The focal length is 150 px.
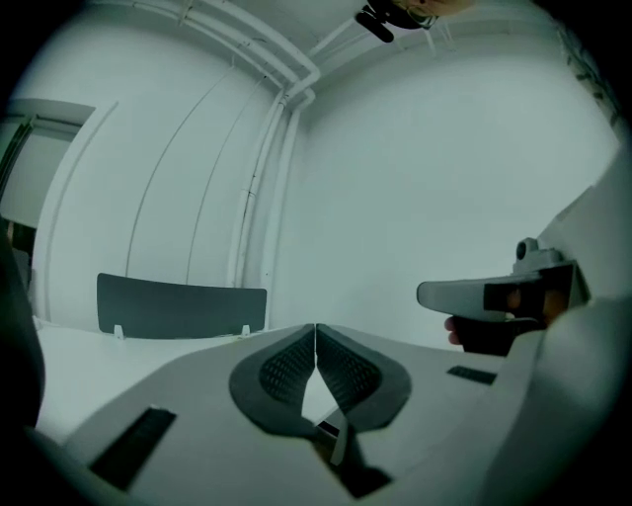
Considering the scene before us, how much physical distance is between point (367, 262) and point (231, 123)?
1.234 metres

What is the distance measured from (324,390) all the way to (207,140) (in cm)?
129.2

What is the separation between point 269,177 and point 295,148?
0.486m

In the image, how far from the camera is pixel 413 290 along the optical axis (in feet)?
1.871

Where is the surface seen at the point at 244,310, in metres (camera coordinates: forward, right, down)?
(0.685, -0.357, 0.295)

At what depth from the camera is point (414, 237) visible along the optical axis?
1.988 feet

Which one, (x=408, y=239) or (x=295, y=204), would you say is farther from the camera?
(x=295, y=204)

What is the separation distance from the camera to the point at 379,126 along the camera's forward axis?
0.807m

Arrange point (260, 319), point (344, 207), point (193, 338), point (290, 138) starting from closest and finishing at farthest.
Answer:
point (193, 338) < point (260, 319) < point (344, 207) < point (290, 138)

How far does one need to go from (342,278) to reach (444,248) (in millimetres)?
525

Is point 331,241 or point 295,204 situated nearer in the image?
point 331,241

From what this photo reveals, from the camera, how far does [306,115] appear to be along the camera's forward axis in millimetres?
1327

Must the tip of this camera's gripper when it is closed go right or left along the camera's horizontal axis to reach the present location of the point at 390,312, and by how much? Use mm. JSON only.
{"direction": "right", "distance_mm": 338}

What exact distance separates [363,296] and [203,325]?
30.43 inches

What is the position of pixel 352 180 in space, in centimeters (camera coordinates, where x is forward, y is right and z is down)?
(89.0, 23.6, -46.3)

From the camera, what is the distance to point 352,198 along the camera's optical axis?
0.870m

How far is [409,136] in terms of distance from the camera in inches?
26.20

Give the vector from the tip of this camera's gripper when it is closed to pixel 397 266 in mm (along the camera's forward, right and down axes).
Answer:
(527, 371, 11)

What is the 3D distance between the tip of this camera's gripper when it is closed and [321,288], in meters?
0.816

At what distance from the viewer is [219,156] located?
0.708m

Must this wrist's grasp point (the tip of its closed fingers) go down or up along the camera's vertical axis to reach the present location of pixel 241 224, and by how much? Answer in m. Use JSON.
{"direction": "up", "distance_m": 0.202}

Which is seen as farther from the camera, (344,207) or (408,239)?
(344,207)

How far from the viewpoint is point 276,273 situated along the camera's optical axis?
39.48 inches

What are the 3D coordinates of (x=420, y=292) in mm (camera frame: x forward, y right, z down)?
(124, 101, 38)

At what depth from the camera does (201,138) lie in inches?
24.16

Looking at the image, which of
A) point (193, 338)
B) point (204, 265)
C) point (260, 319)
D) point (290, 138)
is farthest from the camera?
point (290, 138)

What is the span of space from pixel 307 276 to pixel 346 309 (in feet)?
1.163
